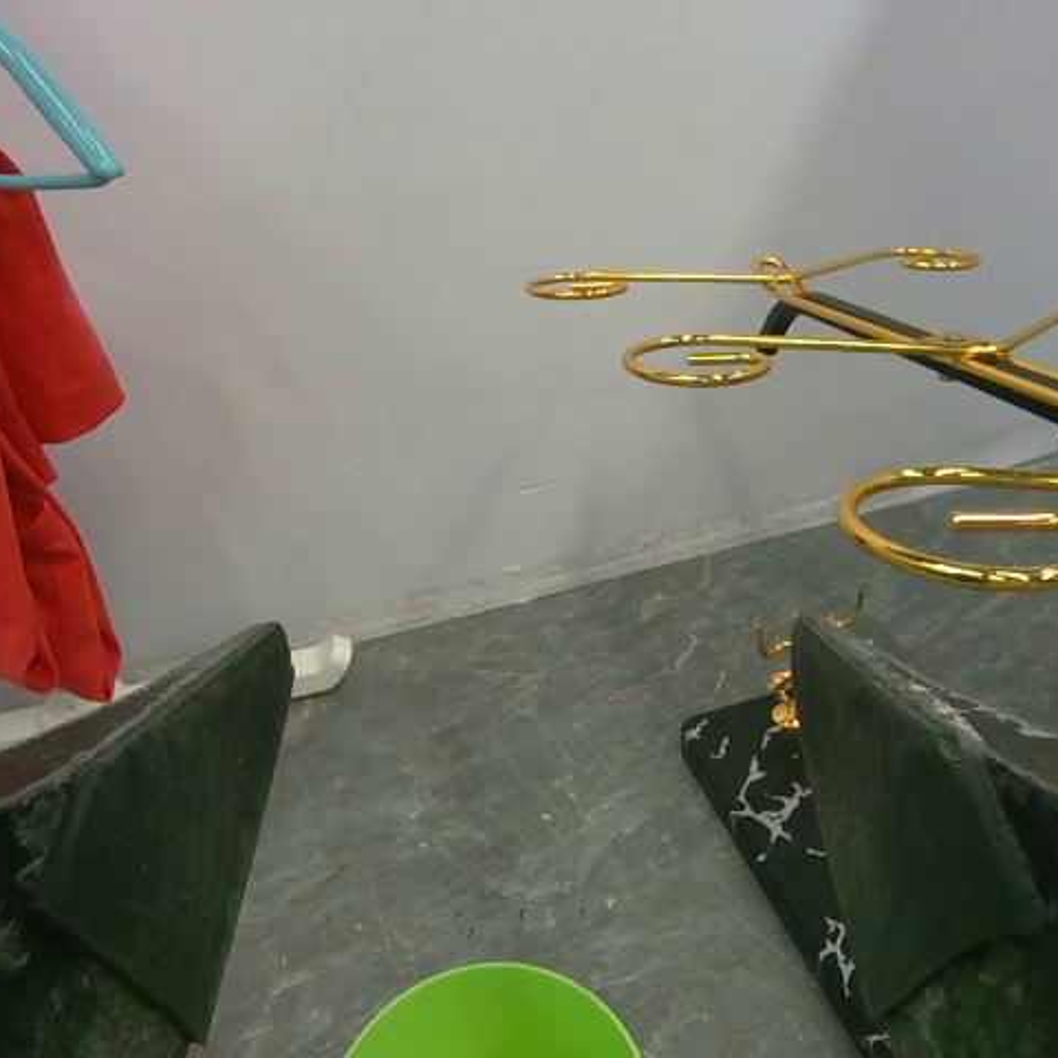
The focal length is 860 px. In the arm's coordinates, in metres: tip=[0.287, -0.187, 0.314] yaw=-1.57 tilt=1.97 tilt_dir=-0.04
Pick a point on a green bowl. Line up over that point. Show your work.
Green bowl: at (486, 1008)
Going straight down, the gripper lands: below the picture
Error right in the picture ≈ -0.030 m
Error up in the picture ≈ 0.032 m
Picture right, in the arm's axes = (cos(yaw), sin(yaw)) = (cos(-1.57), sin(-1.57)) = (0.001, -1.000)
Picture up, in the arm's axes = (-sin(yaw), cos(yaw)) = (1.000, 0.001)
Move = error right * picture right + error up * picture up = -0.030 * (0.001, -1.000) + 0.032 * (1.000, 0.001) = (0.032, 0.030) m
New position = tip + move = (0.287, -0.187) + (0.032, 0.030) = (0.319, -0.157) m
Length of the move = sqrt(0.032^2 + 0.030^2) = 0.044 m
Lined up to begin with (within 0.02 m)? 0.044 >= 0.02, so no
